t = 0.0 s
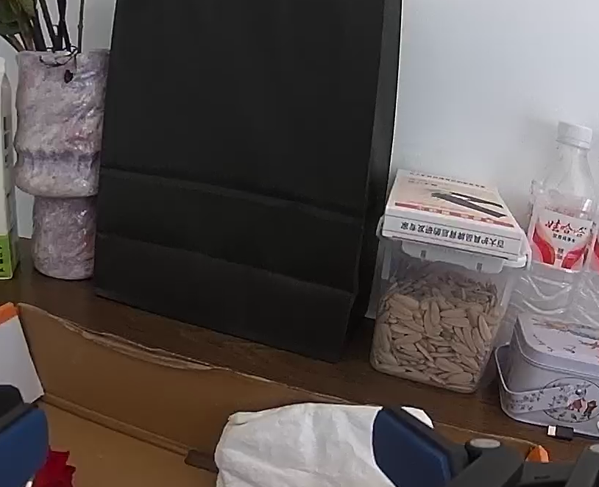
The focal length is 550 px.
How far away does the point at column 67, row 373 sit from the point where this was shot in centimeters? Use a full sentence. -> From the viewpoint of this photo, the point at column 67, row 373 is 32.7 cm away.
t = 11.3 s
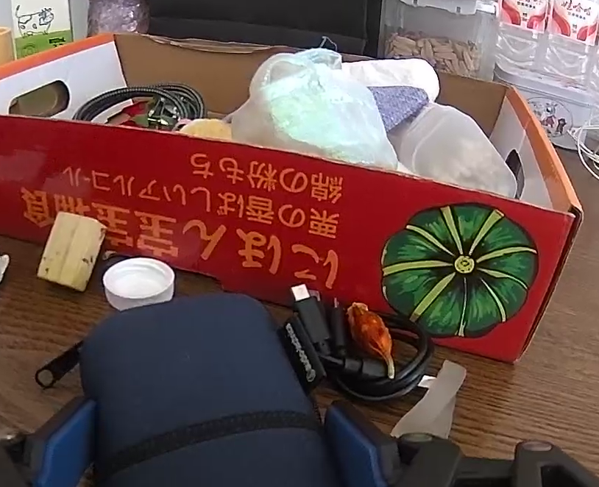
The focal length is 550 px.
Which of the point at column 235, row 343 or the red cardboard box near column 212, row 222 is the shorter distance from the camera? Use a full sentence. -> In the comparison between the point at column 235, row 343 and the red cardboard box near column 212, row 222, the closer to the camera is the point at column 235, row 343.
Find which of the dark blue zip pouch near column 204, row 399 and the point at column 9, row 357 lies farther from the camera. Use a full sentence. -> Comparing how far the dark blue zip pouch near column 204, row 399 and the point at column 9, row 357 are from the camera, the farther is the point at column 9, row 357.
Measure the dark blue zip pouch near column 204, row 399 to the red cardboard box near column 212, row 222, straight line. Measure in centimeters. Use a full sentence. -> Going straight from the dark blue zip pouch near column 204, row 399 to the red cardboard box near column 212, row 222 covers 10.5 cm.
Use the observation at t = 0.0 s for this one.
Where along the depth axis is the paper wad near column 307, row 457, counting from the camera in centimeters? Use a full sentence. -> The depth at the paper wad near column 307, row 457 is 26.7 cm.
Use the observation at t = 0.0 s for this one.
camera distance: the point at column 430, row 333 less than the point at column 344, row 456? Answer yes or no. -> No
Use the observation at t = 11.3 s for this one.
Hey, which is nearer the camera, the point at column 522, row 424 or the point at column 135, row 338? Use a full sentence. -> Of the point at column 522, row 424 and the point at column 135, row 338, the one in front from the camera's view is the point at column 135, row 338.
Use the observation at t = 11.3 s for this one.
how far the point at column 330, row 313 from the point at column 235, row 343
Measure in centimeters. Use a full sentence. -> Taking depth into account, the point at column 330, row 313 and the point at column 235, row 343 are 7.1 cm apart.
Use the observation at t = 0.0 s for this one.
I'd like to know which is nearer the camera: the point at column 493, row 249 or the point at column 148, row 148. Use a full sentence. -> Of the point at column 493, row 249 and the point at column 148, row 148, the lower depth value goes to the point at column 493, row 249.
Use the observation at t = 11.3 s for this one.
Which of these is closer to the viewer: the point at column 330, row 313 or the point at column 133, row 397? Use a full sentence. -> From the camera's viewpoint, the closer of the point at column 330, row 313 and the point at column 133, row 397 is the point at column 133, row 397.
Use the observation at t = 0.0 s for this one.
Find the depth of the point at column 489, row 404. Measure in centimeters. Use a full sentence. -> The photo places the point at column 489, row 404 at a depth of 42.1 cm.
